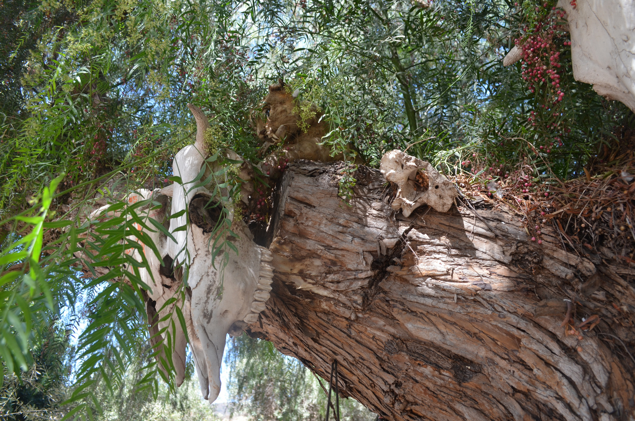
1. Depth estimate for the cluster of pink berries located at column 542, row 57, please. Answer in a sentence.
I'd estimate 0.834 m.
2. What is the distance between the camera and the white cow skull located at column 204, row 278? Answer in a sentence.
The white cow skull located at column 204, row 278 sits about 0.841 m away.
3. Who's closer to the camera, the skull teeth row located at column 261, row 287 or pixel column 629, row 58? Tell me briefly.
Should be pixel column 629, row 58.
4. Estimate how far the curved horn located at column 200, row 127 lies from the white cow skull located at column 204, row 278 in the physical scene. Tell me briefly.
About 0.268 m.
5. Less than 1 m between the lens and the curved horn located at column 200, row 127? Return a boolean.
True
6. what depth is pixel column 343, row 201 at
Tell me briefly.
Around 0.921 m.
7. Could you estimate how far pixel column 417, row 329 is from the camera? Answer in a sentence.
I'd estimate 0.863 m.
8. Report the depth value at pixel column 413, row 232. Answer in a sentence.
I'd estimate 0.907 m.
